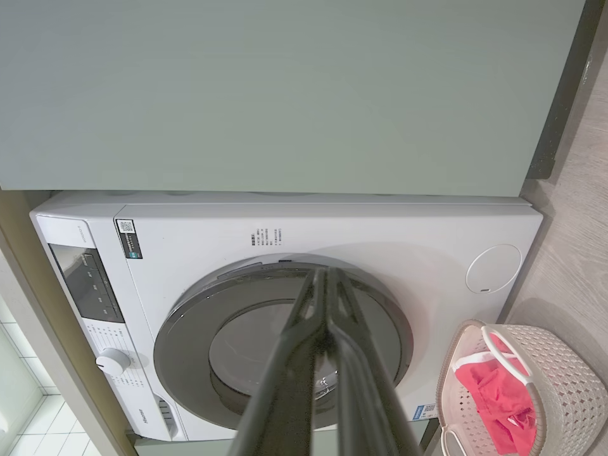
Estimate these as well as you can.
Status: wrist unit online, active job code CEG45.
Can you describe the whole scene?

The view is turned on its side and shows a white front-loading washing machine fitted next to a plain grey-green panel. A cream perforated basket holding bright pinkish-red fabric stands on the pale floor in front of it. Dark gripper fingers reach into the view over the machine's round door.

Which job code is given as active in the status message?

The active job code is CEG45.

How far would I have to move to get from the point at x=82, y=181 to the red clothes seen at x=500, y=396 in a straight line, in centimeters?

77.1 centimeters.

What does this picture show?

It shows a white front-loading washing machine seen sideways, with a laundry basket on the floor near it and a dark gripper in the foreground.

What's the camera's distance to the cream basket seen at x=572, y=380, in centimeters?

40.5 centimeters.

